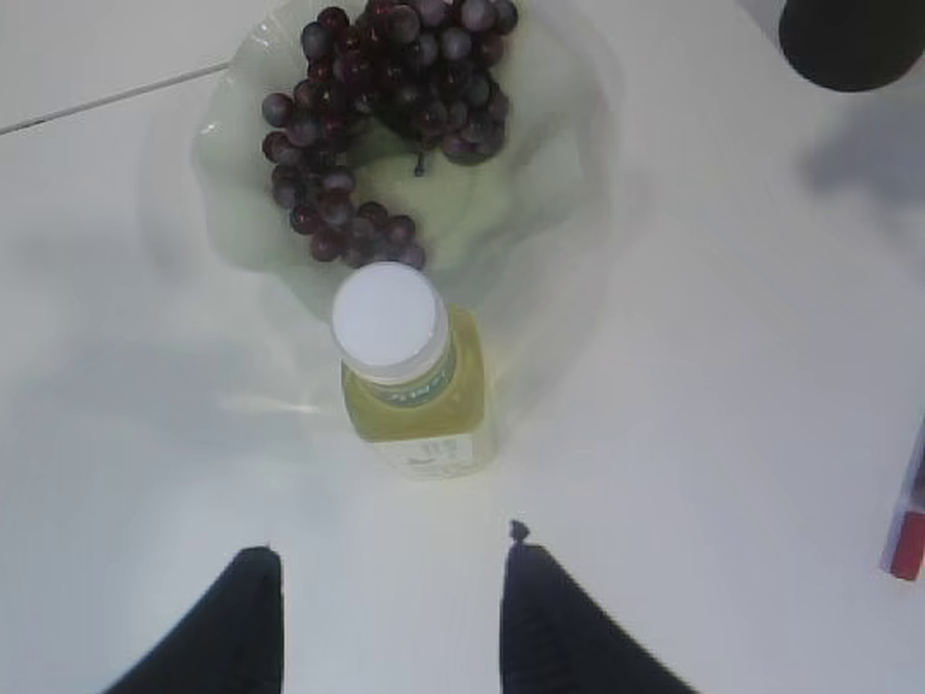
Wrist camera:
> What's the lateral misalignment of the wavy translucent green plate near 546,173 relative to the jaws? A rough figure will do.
right by 9 cm
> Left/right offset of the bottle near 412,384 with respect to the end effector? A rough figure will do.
right by 1 cm
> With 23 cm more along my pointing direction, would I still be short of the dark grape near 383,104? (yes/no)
yes
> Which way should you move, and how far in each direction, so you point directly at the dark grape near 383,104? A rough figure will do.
left by 0 cm; up by 5 cm
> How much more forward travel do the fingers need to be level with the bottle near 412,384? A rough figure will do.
19 cm
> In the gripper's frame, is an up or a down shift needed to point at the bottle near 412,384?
down
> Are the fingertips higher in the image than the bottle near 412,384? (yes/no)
no
